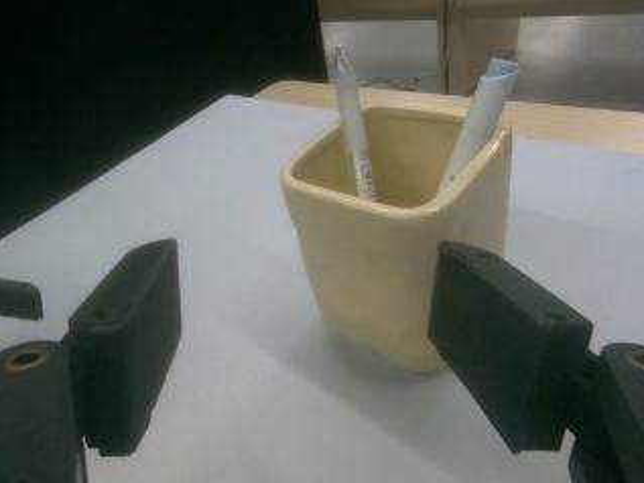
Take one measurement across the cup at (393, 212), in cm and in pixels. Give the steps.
Physical span ≈ 12.9 cm
Edge pixels: (385, 356), (399, 109)
Span in the image = √((399 − 385)² + (356 − 109)²) = 247 px
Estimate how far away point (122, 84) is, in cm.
116.2
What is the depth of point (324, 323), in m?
0.276
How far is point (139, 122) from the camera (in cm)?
121.1
